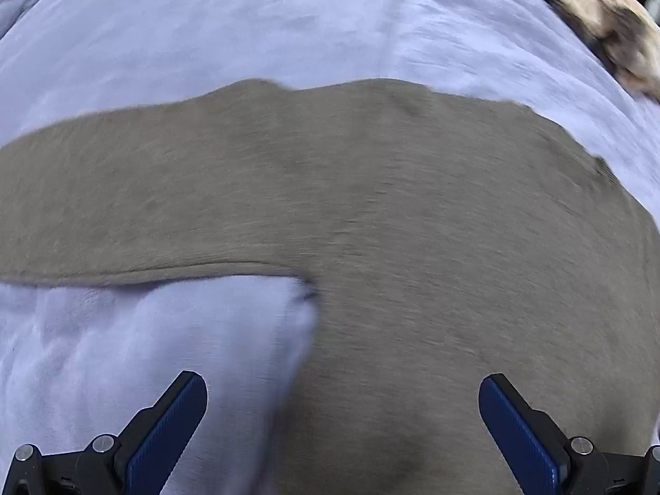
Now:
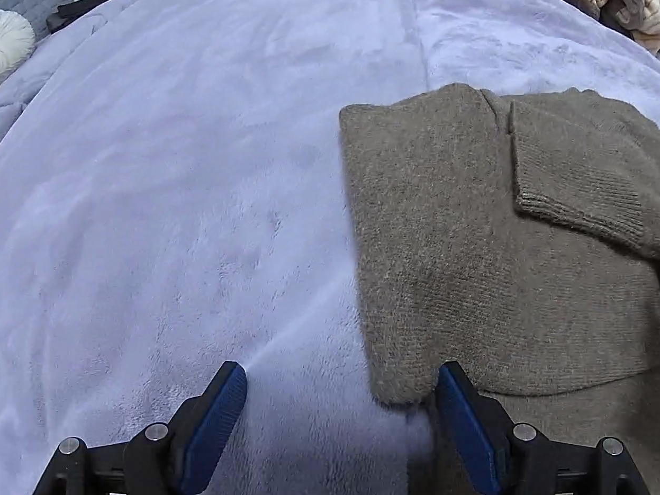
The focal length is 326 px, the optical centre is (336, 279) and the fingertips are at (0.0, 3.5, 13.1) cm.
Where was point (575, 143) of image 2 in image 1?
[480, 145]
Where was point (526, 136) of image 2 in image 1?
[433, 133]
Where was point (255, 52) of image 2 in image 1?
[252, 10]
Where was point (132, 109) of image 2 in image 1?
[139, 40]
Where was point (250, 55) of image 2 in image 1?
[247, 12]
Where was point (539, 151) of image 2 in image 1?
[440, 144]
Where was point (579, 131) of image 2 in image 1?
[493, 137]
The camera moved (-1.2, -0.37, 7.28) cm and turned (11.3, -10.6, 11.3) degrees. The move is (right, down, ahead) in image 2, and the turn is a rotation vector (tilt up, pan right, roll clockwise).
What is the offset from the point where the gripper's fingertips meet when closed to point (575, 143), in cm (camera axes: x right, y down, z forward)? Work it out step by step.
Same point in image 1: (480, 145)
Lens distortion: too large to triangulate
Depth ≈ 15.9 cm
Right of the camera ≈ 15.8 cm
Down from the camera ≈ -9.0 cm
From the fingertips = (right, down, depth) - fingertips = (15.8, -9.0, 15.9) - (0.0, 3.5, 13.1) = (15.8, -12.5, 2.8) cm
Between the fingers? no
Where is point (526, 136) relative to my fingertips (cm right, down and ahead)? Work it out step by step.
Same point in image 1: (433, 133)
Lens distortion: too large to triangulate
Depth ≈ 16.1 cm
Right of the camera ≈ 11.7 cm
Down from the camera ≈ -8.7 cm
From the fingertips = (right, down, depth) - fingertips = (11.7, -8.7, 16.1) - (0.0, 3.5, 13.1) = (11.7, -12.2, 3.0) cm
Between the fingers? no
